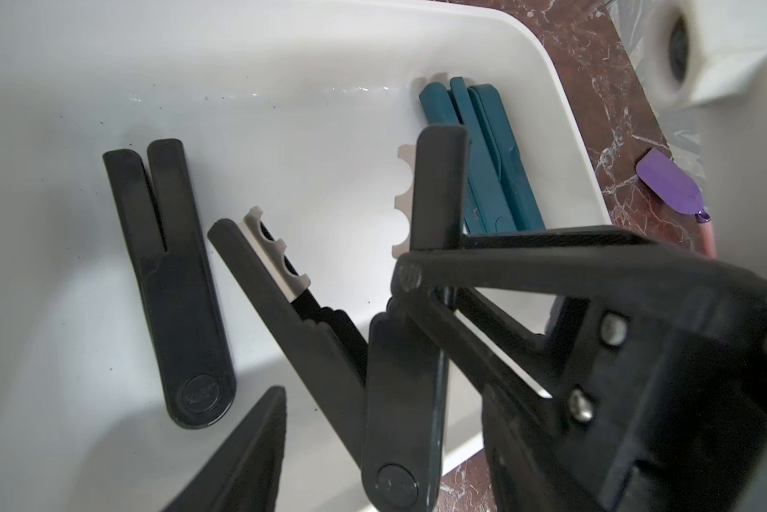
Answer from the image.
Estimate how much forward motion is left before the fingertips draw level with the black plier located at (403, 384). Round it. Approximately 1cm
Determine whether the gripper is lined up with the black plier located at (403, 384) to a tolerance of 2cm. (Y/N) Y
